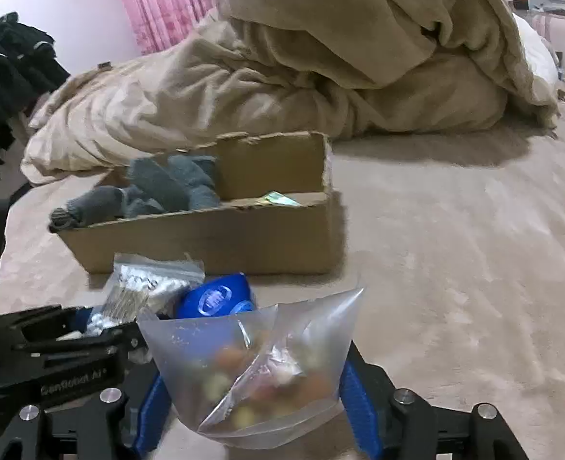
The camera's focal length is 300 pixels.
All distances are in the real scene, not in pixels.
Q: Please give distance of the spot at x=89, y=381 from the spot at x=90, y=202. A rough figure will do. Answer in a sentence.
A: They're about 170 mm apart.
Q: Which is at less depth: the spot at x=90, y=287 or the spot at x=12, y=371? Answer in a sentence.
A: Pretty sure it's the spot at x=12, y=371.
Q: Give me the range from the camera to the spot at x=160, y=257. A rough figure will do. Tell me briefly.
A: Around 232 mm.
